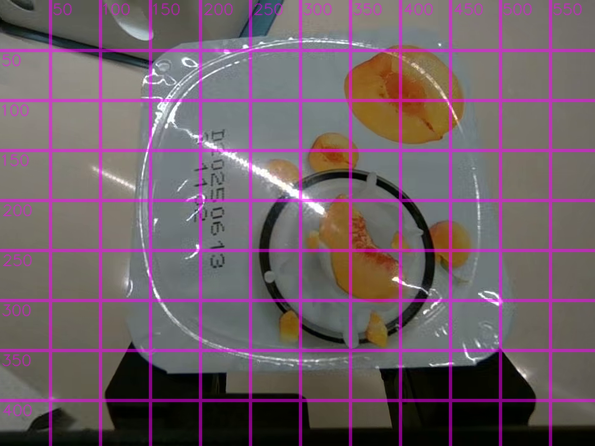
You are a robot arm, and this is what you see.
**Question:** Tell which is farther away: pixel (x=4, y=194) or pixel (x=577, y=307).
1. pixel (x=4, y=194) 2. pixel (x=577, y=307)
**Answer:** 1

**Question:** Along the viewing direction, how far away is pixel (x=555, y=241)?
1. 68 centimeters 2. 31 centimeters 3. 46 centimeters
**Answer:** 2

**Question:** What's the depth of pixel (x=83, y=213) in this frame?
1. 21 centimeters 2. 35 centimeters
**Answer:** 2

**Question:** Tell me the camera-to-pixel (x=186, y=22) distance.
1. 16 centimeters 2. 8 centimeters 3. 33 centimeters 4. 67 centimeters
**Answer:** 3

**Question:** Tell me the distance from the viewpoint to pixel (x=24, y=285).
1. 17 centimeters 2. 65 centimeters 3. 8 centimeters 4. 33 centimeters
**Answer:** 4

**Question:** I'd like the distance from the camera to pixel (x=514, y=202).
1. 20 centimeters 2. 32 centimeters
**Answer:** 2

